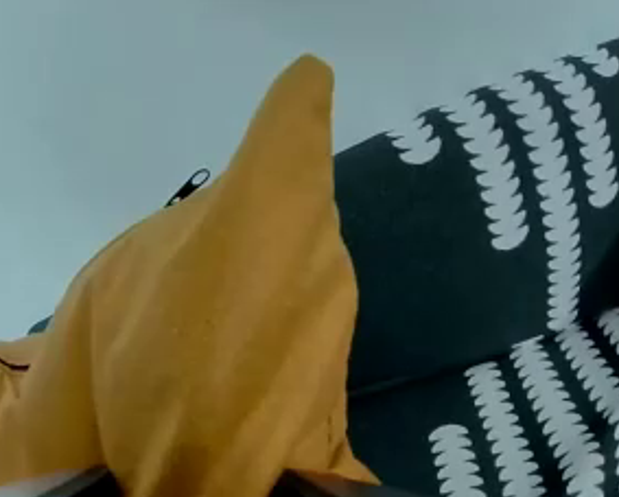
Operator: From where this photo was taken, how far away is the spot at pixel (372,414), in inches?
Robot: The depth is 16.5 in.
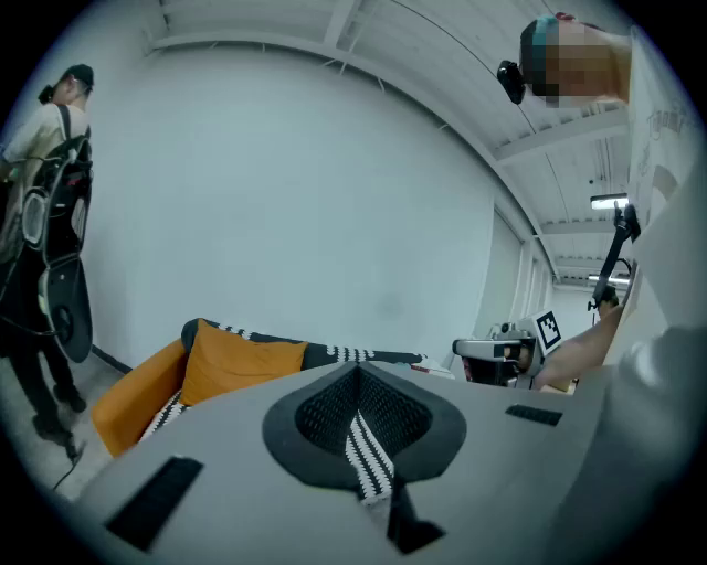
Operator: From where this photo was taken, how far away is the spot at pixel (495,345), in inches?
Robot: The depth is 7.9 in.
